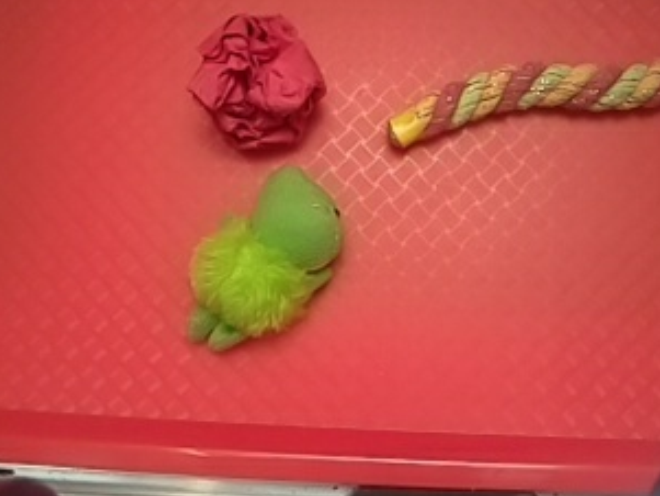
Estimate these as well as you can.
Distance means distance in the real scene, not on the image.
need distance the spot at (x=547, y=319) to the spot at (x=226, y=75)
16 cm
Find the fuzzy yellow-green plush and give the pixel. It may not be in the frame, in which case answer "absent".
(x=266, y=262)
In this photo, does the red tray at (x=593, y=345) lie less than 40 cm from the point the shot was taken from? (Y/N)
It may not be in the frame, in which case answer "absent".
Y
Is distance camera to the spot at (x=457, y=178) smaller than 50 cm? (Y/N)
Y
